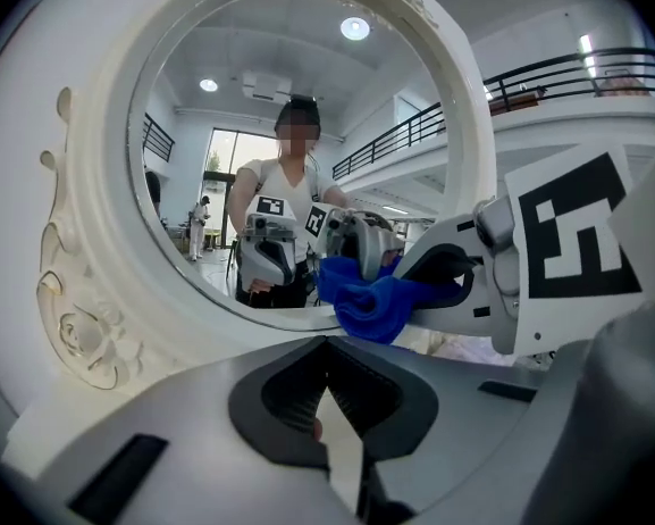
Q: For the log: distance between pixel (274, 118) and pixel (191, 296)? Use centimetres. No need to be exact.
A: 630 centimetres
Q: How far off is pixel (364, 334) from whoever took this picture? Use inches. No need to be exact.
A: 5 inches
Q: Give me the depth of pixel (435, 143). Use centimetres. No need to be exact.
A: 199 centimetres
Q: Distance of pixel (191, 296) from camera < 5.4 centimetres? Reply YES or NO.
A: NO
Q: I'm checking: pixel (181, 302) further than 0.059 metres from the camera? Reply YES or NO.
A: YES
